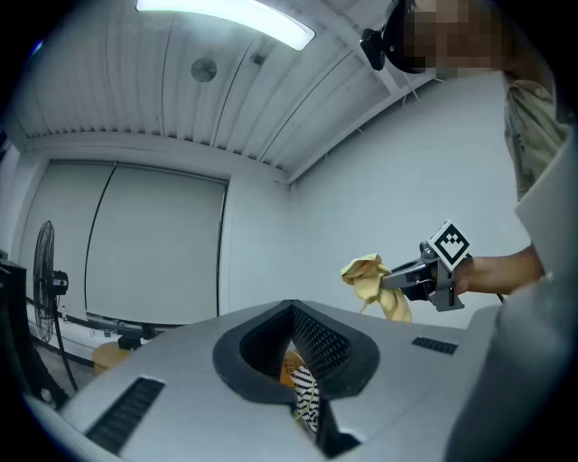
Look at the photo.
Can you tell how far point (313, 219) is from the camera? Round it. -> It's roughly 184 centimeters from the lens.
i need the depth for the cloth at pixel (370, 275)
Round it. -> I'd say 26 centimeters.
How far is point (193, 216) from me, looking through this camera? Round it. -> 154 centimeters, roughly.
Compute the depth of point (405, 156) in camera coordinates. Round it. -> Around 94 centimeters.
